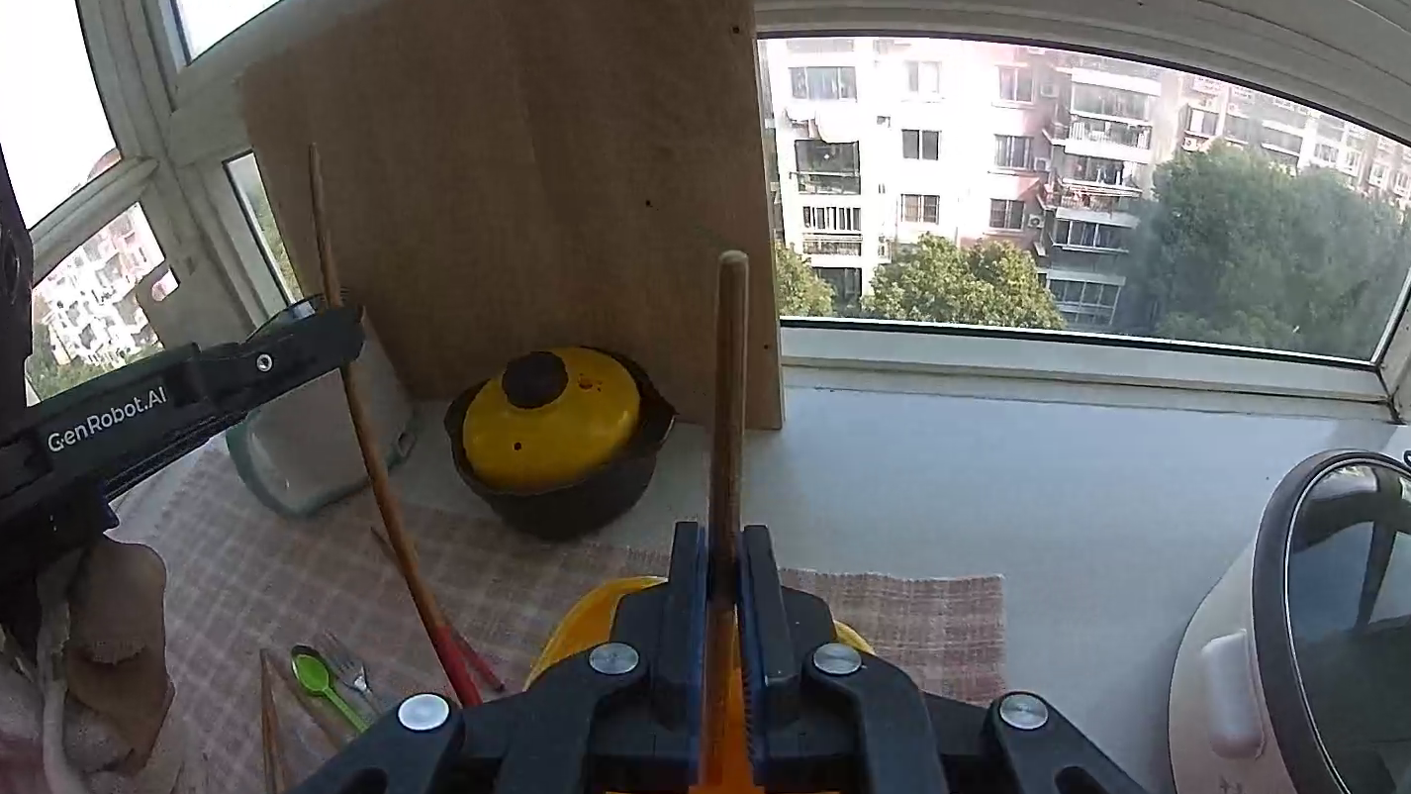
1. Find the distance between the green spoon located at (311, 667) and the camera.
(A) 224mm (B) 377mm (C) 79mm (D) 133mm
B
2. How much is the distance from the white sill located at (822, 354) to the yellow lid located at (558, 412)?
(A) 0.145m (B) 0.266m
B
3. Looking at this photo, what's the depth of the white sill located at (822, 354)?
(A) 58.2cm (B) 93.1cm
A
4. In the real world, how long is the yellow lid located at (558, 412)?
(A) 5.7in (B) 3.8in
A
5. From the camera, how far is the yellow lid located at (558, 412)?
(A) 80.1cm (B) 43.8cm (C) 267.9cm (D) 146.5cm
B
